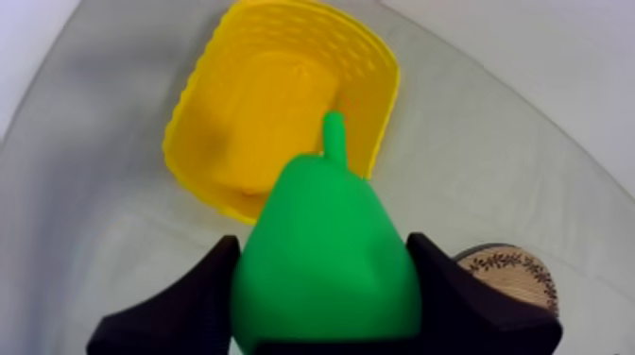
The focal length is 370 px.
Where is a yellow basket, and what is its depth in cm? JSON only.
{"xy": [296, 63], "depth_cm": 43.0}
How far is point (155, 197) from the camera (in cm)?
40.5
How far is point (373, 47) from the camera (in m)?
0.346
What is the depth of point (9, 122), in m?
0.370
